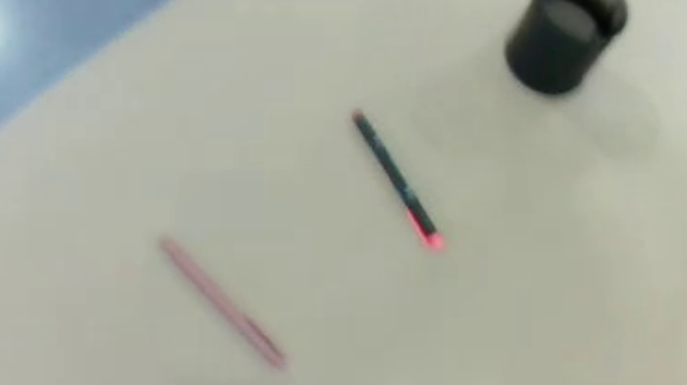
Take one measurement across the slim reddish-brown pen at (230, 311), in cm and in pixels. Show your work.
Actual size ≈ 14.1 cm
Edges: (161, 240), (283, 365)
Apparent size = √((283 - 161)² + (365 - 240)²) = 175 px
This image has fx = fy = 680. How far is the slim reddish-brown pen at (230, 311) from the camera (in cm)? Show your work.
Depth = focal length × actual size / apparent size = 680 × 14.1 / 175 = 54.8 cm
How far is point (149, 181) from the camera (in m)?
0.55
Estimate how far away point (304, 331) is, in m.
0.53
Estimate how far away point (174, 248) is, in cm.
53.8
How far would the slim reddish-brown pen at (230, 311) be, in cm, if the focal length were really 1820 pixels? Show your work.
Depth = focal length × actual size / apparent size = 1820 × 14.1 / 175 = 146.6 cm
